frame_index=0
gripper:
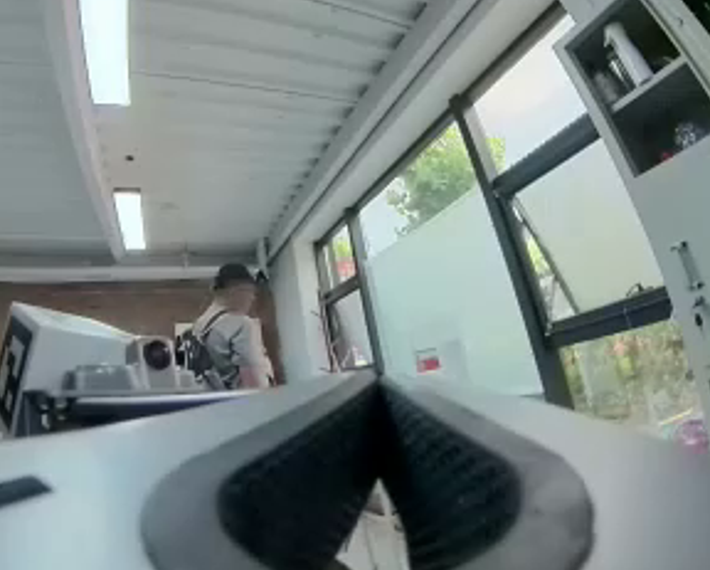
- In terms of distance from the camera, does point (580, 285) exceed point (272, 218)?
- no
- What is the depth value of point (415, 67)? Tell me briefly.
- The camera sees point (415, 67) at a depth of 1.96 m.
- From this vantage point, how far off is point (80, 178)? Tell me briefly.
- The range from the camera to point (80, 178) is 2.68 m.
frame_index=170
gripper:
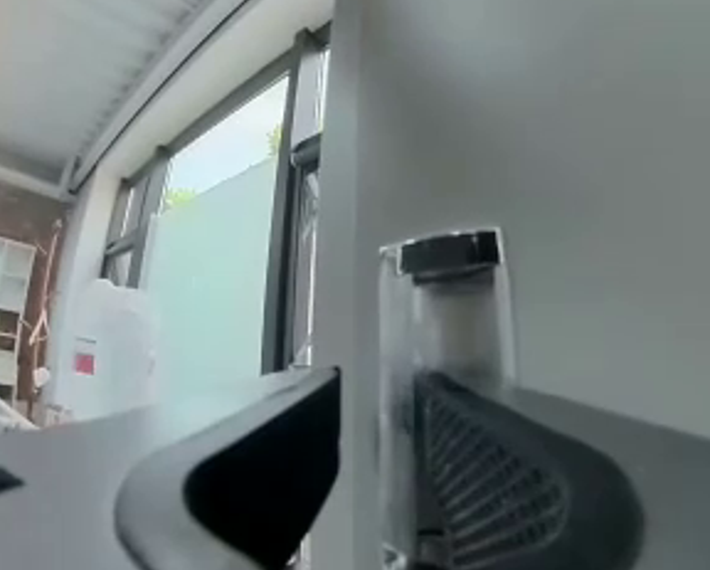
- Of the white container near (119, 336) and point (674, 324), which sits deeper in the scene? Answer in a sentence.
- Comparing point (674, 324) and the white container near (119, 336), the more distant object is the white container near (119, 336).
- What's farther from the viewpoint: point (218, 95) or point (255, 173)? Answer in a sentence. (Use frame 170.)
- Between point (255, 173) and point (218, 95), the one that lies farther from the camera is point (218, 95).
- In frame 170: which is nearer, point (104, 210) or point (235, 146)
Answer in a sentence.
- Of point (104, 210) and point (235, 146), the shallower in depth is point (235, 146).
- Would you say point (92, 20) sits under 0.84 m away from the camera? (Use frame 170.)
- no
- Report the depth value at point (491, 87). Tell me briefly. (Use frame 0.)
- Point (491, 87) has a depth from the camera of 1.95 m.
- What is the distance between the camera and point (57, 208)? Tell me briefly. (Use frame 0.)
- The range from the camera to point (57, 208) is 3.01 m.
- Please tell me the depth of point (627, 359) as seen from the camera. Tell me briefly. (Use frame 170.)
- From the lens, point (627, 359) is about 0.07 m away.
